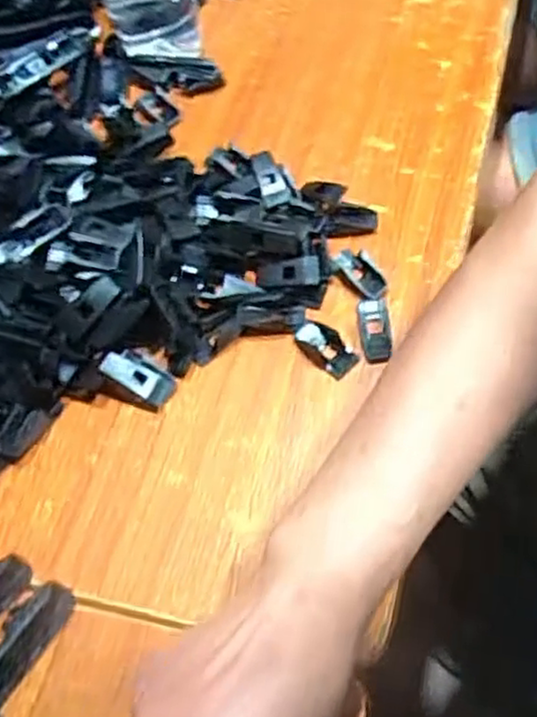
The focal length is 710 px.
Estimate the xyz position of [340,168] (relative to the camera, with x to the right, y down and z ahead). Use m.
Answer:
(0.052, -0.132, 0.490)

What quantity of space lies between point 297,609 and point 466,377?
117 millimetres

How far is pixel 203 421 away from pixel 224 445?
0.067ft

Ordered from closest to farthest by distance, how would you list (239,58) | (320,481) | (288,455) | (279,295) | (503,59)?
1. (320,481)
2. (288,455)
3. (279,295)
4. (503,59)
5. (239,58)

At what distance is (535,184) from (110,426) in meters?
0.27

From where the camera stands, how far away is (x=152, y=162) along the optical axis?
20.39 inches

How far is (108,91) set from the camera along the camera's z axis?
56.4 centimetres

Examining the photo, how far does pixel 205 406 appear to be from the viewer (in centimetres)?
42.2

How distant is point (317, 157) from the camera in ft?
1.63

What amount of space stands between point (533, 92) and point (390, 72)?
0.34 metres

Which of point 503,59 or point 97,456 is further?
point 503,59

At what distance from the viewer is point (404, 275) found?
43.6cm

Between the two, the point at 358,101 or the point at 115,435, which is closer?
the point at 115,435

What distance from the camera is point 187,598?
37.0cm

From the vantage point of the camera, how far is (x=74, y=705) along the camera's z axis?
0.36 m

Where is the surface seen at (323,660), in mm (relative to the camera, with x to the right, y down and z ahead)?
(22, 118, 276)

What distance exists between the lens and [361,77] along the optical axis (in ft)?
1.77

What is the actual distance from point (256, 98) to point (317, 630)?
0.40 meters

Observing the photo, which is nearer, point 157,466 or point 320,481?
point 320,481

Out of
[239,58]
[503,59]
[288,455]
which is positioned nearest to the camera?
[288,455]

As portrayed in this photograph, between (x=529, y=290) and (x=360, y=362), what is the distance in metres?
0.14

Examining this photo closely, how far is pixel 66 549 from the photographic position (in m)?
0.40

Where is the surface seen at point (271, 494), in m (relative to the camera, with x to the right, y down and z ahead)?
(0.003, 0.073, 0.385)
